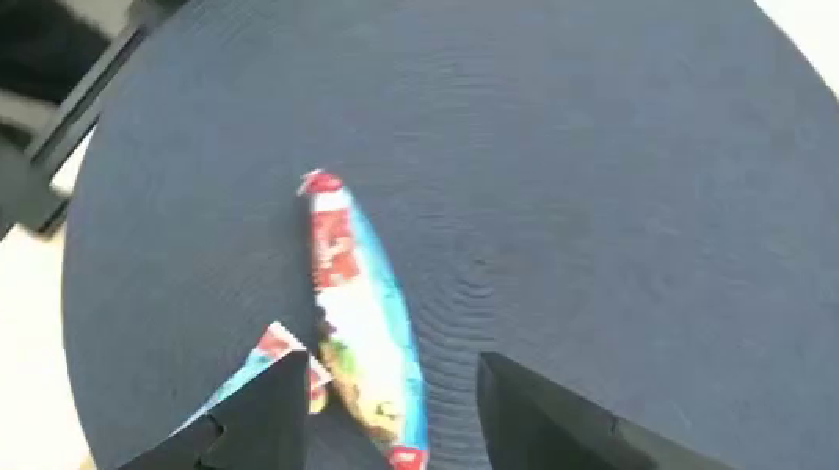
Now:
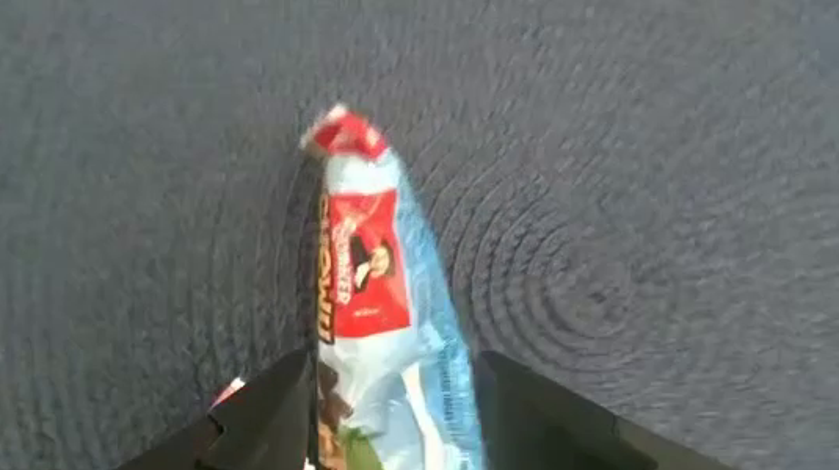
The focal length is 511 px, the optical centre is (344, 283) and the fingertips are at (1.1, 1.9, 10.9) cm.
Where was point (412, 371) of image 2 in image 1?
[370, 308]
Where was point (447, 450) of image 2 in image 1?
[395, 349]
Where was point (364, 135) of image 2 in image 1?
[330, 182]
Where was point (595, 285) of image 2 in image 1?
[477, 256]
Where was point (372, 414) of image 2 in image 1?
[348, 332]
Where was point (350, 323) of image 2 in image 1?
[328, 281]
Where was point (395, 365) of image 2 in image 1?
[360, 305]
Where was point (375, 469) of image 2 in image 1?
[353, 364]
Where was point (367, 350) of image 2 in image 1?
[341, 296]
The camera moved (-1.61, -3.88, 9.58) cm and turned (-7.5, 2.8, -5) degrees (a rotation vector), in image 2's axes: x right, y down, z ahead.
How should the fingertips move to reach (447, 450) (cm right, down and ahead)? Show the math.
Match in image 1: (395, 349)
Lens distortion: small
Without the rotation = (395, 349) rotated by (7.5, -2.8, 5) degrees = (367, 285)
Shift in y = 285 − 450 = -165 px
Pixels from centre = 285 − 283 = 2 px
Depth = (focal length × move down − pixels from centre × move ahead) ÷ shift = (511 × (-3.88) − 2 × 9.58) ÷ (-165) = (-1982.68 − 19.16) ÷ (-165) = -2001.84 ÷ (-165) = 12.1 cm
Right of the camera = (x − centre x) × depth ÷ focal length = (447 − 344) × 12.1 ÷ 511 = 2.4 cm
Down from the camera = (y − centre y) × depth ÷ focal length = (450 − 283) × 12.1 ÷ 511 = 4.0 cm
Offset = (right, down, depth) − fingertips = (2.4, 4.0, 12.1) − (1.1, 1.9, 10.9) = (1.3, 2.1, 1.2) cm
Would closing now pinch that exact spot? no
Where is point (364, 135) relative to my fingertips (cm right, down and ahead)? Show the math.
Match in image 1: (330, 182)
Lens distortion: small
Without the rotation = (330, 182) rotated by (7.5, -2.8, 5) degrees = (316, 108)
Shift in x = 316 − 364 = -48 px
Pixels from centre = 316 − 344 = -28 px
Depth = (focal length × move right − pixels from centre × move ahead) ÷ shift = (511 × (-1.61) − (-28) × 9.58) ÷ (-48) = (-822.71 − (-268.24)) ÷ (-48) = -554.47 ÷ (-48) = 11.6 cm
Right of the camera = (x − centre x) × depth ÷ focal length = (364 − 344) × 11.6 ÷ 511 = 0.5 cm
Down from the camera = (y − centre y) × depth ÷ focal length = (135 − 283) × 11.6 ÷ 511 = -3.4 cm
Offset = (right, down, depth) − fingertips = (0.5, -3.4, 11.6) − (1.1, 1.9, 10.9) = (-0.6, -5.3, 0.7) cm
Would closing now pinch that exact spot? no
